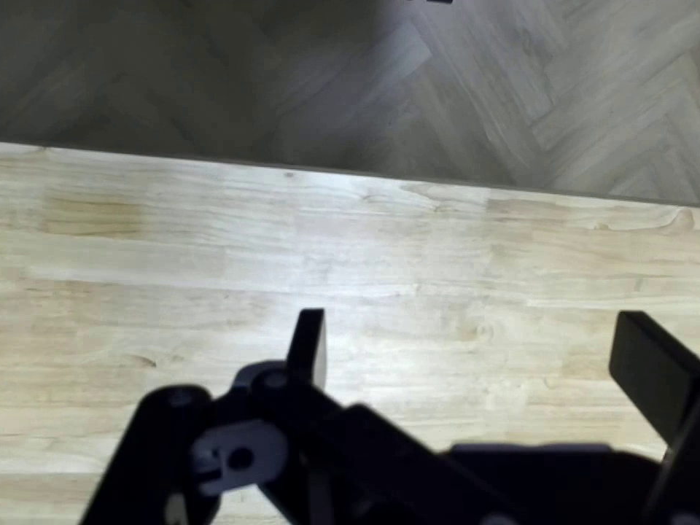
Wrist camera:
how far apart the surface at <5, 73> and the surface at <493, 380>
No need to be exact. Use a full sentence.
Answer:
A string stretched from the surface at <5, 73> to the surface at <493, 380> would measure 1120 mm.
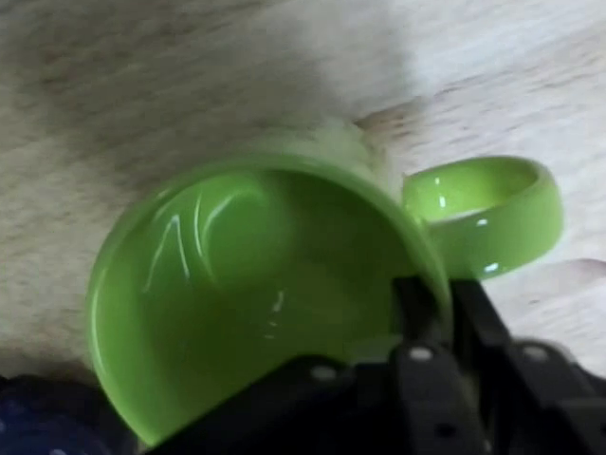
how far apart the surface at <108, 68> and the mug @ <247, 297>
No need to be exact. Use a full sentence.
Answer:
A string stretched from the surface at <108, 68> to the mug @ <247, 297> would measure 99 mm.
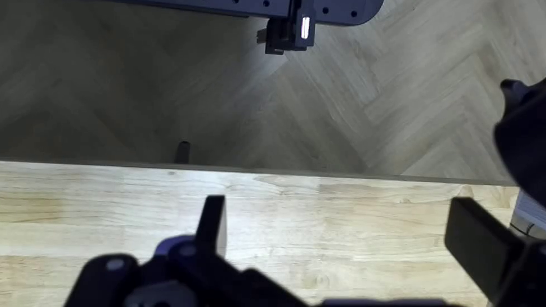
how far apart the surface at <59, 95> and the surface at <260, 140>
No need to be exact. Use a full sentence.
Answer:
A string stretched from the surface at <59, 95> to the surface at <260, 140> would measure 597 mm.
